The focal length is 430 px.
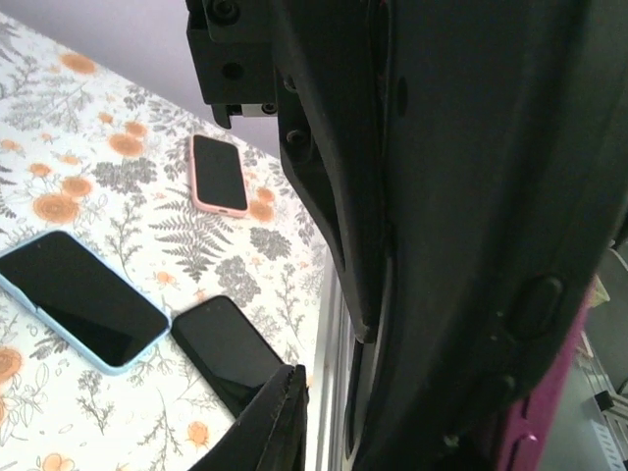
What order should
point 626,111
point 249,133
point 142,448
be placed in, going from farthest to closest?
point 249,133
point 142,448
point 626,111

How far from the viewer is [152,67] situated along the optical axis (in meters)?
0.698

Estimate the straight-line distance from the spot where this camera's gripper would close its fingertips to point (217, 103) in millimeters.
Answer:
95

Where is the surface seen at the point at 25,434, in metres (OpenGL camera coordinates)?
(-0.210, -0.145, -0.318)

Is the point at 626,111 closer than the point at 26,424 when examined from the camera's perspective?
Yes

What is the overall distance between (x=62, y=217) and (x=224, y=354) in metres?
0.221

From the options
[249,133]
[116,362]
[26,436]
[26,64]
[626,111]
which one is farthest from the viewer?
[249,133]

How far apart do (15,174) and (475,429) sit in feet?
1.739

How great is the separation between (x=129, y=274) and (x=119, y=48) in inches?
16.90

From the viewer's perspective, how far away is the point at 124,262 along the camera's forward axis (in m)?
0.452

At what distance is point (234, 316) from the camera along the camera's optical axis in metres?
0.462

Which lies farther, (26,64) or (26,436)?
(26,64)

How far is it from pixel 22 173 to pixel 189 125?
0.257 meters

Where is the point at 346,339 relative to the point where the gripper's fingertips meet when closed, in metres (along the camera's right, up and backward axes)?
(0.036, -0.096, -0.441)

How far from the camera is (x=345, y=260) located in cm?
9.2

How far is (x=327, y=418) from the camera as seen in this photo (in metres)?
0.449

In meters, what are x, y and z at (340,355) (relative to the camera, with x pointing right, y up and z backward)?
(0.033, -0.145, -0.513)

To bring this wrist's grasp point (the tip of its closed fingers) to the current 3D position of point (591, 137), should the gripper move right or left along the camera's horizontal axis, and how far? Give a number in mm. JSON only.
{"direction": "right", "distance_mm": 17}

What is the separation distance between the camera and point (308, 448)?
41.5 cm

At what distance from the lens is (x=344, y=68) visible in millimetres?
86

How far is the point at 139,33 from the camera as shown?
2.195ft

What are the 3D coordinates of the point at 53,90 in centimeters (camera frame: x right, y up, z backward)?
(-34.0, 18.9, -56.7)

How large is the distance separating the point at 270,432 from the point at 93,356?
1.183ft

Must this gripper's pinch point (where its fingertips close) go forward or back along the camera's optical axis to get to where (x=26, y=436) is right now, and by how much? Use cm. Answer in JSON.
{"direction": "forward", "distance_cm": 22.2}

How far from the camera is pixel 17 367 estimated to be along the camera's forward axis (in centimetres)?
34.3

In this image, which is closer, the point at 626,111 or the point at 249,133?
the point at 626,111

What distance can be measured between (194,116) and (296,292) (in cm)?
34.4
